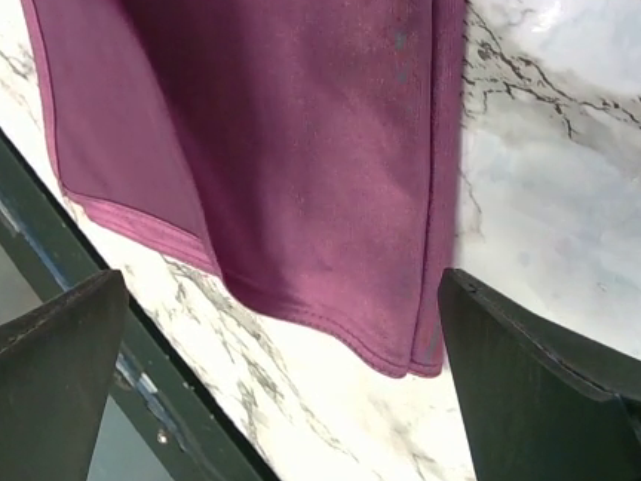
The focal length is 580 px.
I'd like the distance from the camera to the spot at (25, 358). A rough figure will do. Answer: 10 cm, roughly.
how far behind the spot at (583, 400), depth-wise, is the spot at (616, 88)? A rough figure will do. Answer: The spot at (616, 88) sits 6 cm further back.
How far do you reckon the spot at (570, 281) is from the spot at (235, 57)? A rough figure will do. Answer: Close to 14 cm.
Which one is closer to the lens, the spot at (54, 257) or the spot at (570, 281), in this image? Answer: I'd say the spot at (570, 281).
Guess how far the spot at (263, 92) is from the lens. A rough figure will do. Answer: It's roughly 21 cm from the lens.
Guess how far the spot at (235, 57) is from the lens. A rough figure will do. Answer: Looks like 21 cm.
